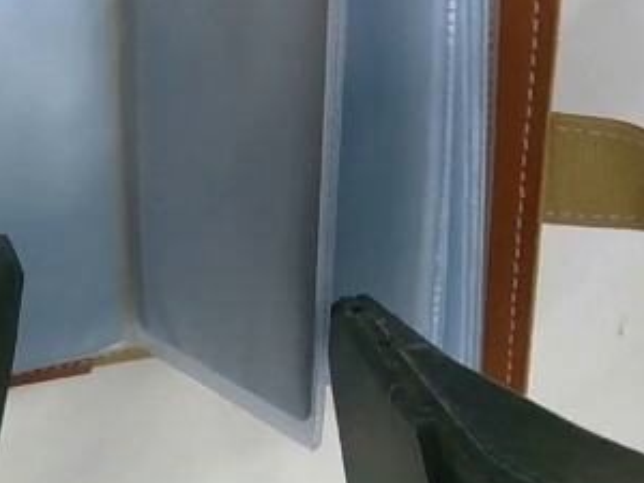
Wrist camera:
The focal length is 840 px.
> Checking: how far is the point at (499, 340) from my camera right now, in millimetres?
166 millimetres
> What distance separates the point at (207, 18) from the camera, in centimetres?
15.2 centimetres
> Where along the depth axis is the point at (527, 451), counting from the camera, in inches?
3.2 inches
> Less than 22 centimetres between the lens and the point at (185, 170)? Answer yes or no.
yes
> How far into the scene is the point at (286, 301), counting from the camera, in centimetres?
15.2 centimetres
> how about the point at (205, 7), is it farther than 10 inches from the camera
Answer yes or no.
no
